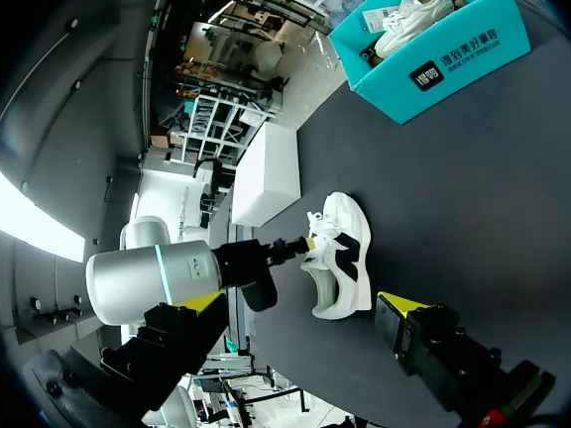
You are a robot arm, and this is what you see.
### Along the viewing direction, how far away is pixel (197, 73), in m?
It's about 2.52 meters away.

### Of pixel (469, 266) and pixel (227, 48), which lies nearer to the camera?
Pixel (469, 266) is closer.

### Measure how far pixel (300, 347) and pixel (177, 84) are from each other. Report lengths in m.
Roughly 3.66 meters.

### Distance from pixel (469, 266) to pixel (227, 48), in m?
About 6.06 meters, straight-line.

